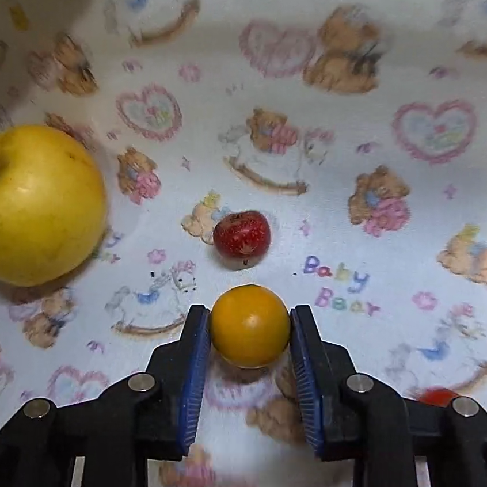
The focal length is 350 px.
Query: Should the dark red fruit at [242, 234] go down or up in the frame in order to reach the small orange at [248, 323]?
A) down
B) up
Result: A)
Query: Is the dark red fruit at [242, 234] too wide to go between the gripper's fingers at their full opening of 1.1 centimeters?
A) Yes
B) No
Result: A)
